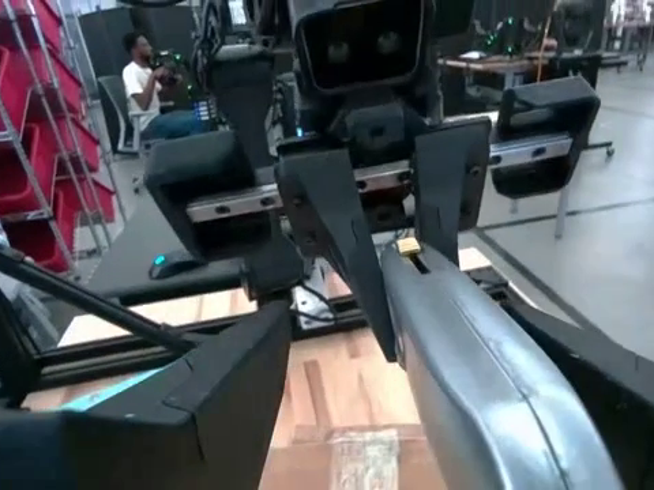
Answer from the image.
> Where along the depth axis is the spot at (563, 389), counting from the camera? (in inches)
The depth is 2.5 inches.
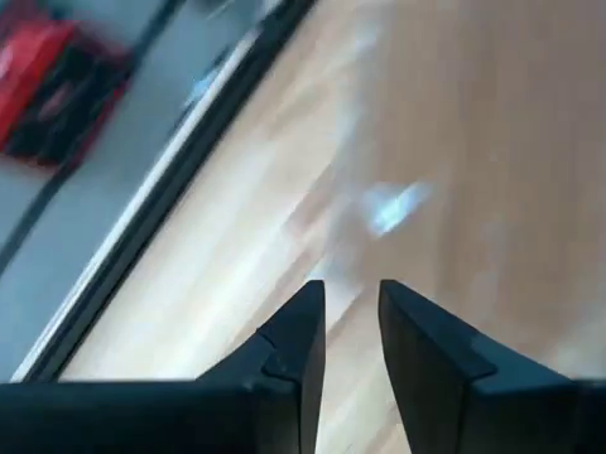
> Where along the depth axis is the spot at (201, 180), counting from the camera? (in inches)
The depth is 15.5 inches.
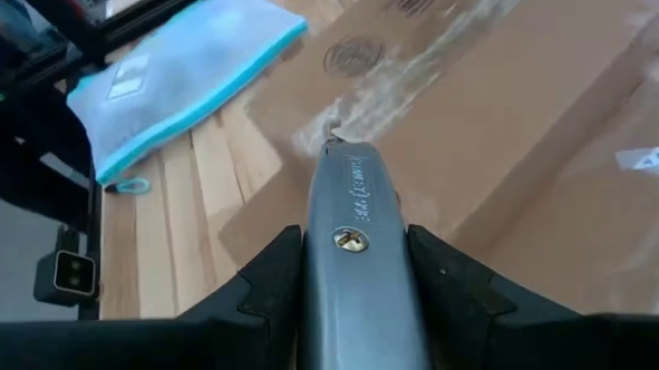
> Where along the depth axis is the spot at (613, 187), counting from the camera? (in inches)
The depth is 11.4 inches.
